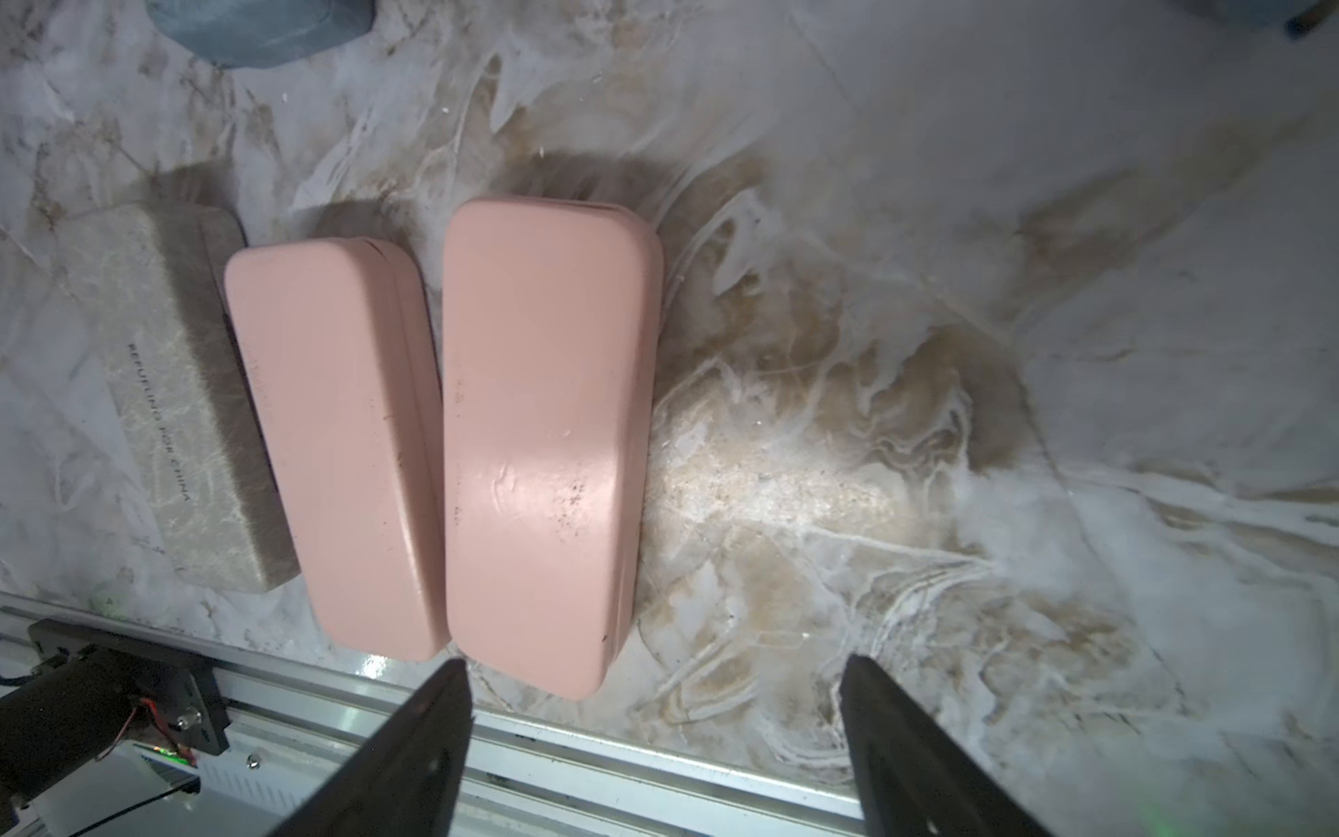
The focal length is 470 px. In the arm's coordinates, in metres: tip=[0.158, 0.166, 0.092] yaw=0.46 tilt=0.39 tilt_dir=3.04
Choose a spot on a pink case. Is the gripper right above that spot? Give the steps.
Pink case: pixel (328, 306)
Going straight down, the gripper lands at: (736, 508)
Offset right in the picture ≈ -0.140 m
Offset up in the picture ≈ 0.065 m
Picture right, in the arm's axes = (cos(yaw), sin(yaw)) = (cos(0.46), sin(0.46)) = (0.896, 0.444)
Picture up, in the arm's axes = (-sin(yaw), cos(yaw)) = (-0.444, 0.896)
Move = offset right × picture right + offset up × picture up = -0.140 × (0.896, 0.444) + 0.065 × (-0.444, 0.896) = (-0.154, -0.004) m
New position = tip + move = (0.158, 0.166) + (-0.154, -0.004) = (0.004, 0.162) m
Length of the move = √((-0.154)² + (-0.004)²) = 0.154 m
Lined up (within 0.02 m)? 0.154 ≥ 0.02, so no
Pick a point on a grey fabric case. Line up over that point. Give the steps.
Grey fabric case: pixel (146, 254)
Going straight down, the gripper lands at: (736, 508)
Offset right in the picture ≈ -0.223 m
Offset up in the picture ≈ 0.082 m
Picture right, in the arm's axes = (cos(yaw), sin(yaw)) = (cos(0.46), sin(0.46)) = (0.896, 0.444)
Picture up, in the arm's axes = (-sin(yaw), cos(yaw)) = (-0.444, 0.896)
Move = offset right × picture right + offset up × picture up = -0.223 × (0.896, 0.444) + 0.082 × (-0.444, 0.896) = (-0.236, -0.026) m
New position = tip + move = (0.158, 0.166) + (-0.236, -0.026) = (-0.078, 0.140) m
Length of the move = √((-0.236)² + (-0.026)²) = 0.237 m
Already lined up (within 0.02 m)? 0.237 ≥ 0.02, so no
